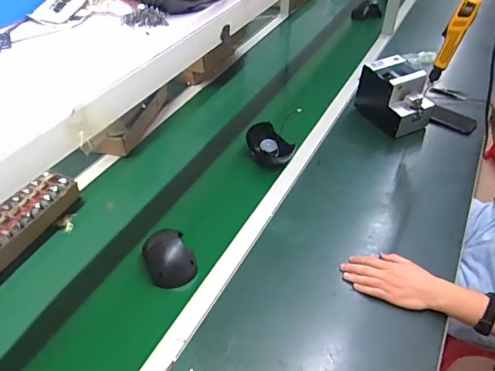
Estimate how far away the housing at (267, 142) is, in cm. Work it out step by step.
Opposite edges: (248, 128), (287, 163)
True size ≈ 13.3 cm
Size in pixels = √((287 - 248)² + (163 - 128)²) = 52 px
Focal length ≈ 420 px
Distance from the camera = focal length · true size / size in pixels = 420 · 13.3 / 52 = 107.4 cm
